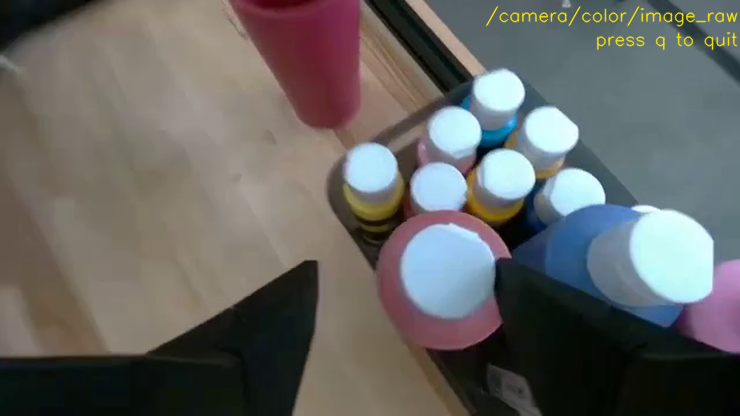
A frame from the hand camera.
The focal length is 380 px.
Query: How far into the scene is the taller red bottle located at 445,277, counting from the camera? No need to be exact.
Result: 0.11m
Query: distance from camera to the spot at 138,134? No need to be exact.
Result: 0.32m
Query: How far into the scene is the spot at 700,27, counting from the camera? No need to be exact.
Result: 1.36m
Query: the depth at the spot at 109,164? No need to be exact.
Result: 0.31m
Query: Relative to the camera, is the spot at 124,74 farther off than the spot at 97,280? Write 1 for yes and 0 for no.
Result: 1
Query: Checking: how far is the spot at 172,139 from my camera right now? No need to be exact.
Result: 0.31m
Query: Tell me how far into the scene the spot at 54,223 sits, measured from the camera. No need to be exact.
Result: 0.29m
